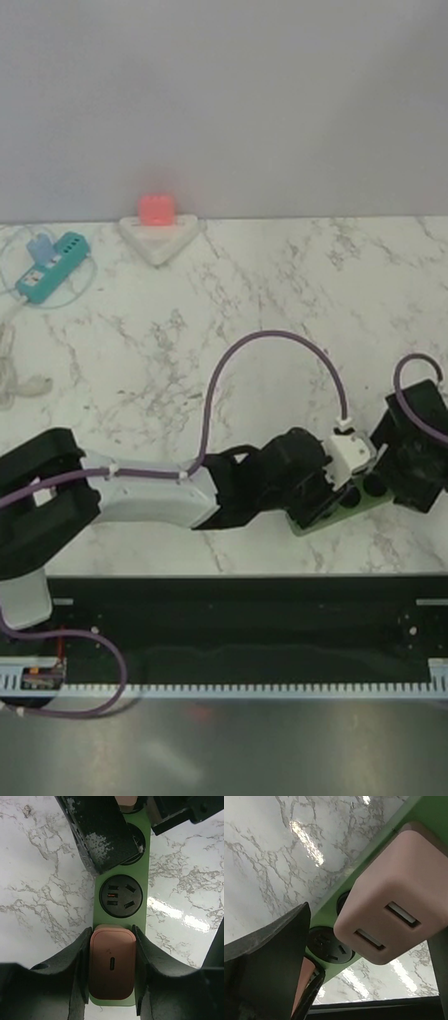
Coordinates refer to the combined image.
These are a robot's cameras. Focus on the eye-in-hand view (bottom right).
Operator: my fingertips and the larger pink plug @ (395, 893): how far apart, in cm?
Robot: 7.7 cm.
